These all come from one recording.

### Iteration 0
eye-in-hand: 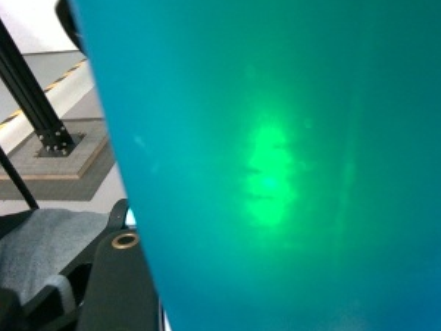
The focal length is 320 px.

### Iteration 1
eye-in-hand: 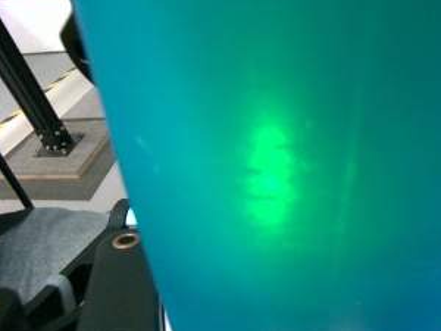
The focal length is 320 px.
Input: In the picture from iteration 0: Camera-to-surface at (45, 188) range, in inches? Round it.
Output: Roughly 54 in
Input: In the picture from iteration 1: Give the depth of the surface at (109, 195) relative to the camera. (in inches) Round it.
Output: Roughly 51 in
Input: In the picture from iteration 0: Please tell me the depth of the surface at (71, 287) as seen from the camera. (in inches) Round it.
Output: Roughly 3 in
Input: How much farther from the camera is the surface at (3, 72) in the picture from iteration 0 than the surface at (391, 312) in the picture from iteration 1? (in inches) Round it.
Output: 49 in
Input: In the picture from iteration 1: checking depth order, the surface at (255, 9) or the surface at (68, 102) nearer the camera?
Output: The surface at (255, 9)
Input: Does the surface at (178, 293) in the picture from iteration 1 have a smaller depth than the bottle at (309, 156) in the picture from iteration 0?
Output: No
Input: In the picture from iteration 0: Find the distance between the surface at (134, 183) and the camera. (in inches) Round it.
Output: Roughly 2 in
